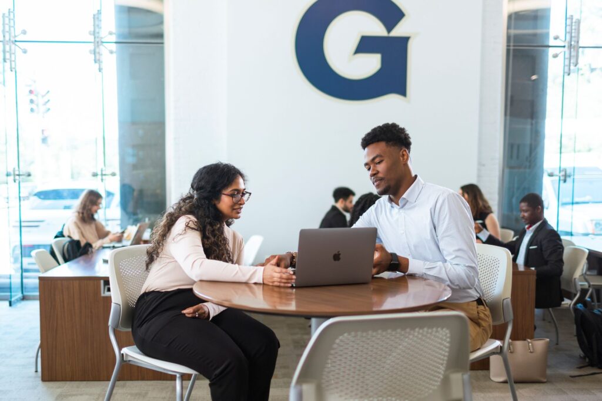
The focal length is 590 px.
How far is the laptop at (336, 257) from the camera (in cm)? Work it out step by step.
Endpoints: (296, 257), (373, 257)
Physical size ~ 29.8 cm
Size in the image = 373 - 296 = 77 px
Depth = focal length * physical size / size in the image = 590 * 29.8 / 77 = 228.3 cm
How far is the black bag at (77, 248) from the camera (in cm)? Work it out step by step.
Endpoints: (62, 249), (92, 249)
Physical size ~ 25.4 cm
Size in the image = 92 - 62 = 30 px
Depth = focal length * physical size / size in the image = 590 * 25.4 / 30 = 499.5 cm
